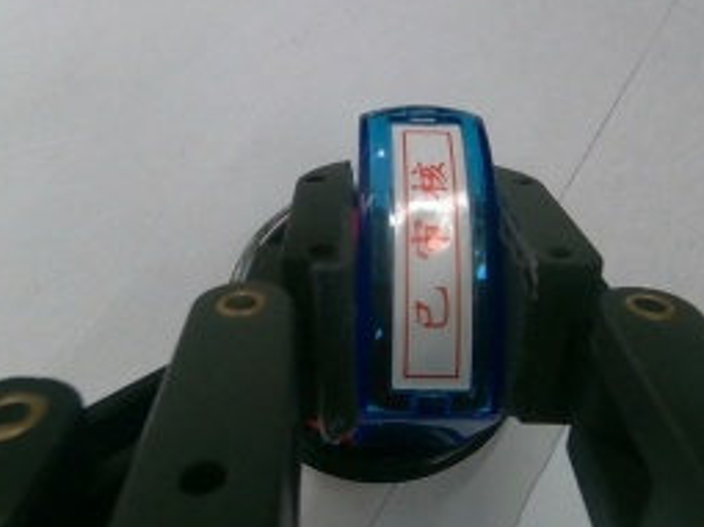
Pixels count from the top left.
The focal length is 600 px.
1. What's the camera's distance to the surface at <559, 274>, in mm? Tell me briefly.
The surface at <559, 274> has a depth from the camera of 83 mm.
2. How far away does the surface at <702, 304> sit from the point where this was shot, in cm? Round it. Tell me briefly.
The camera sees the surface at <702, 304> at a depth of 15 cm.
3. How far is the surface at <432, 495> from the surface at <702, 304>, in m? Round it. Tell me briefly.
The straight-line distance between the surface at <432, 495> and the surface at <702, 304> is 0.09 m.
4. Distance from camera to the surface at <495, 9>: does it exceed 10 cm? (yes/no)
Yes.
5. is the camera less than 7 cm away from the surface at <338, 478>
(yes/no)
No.
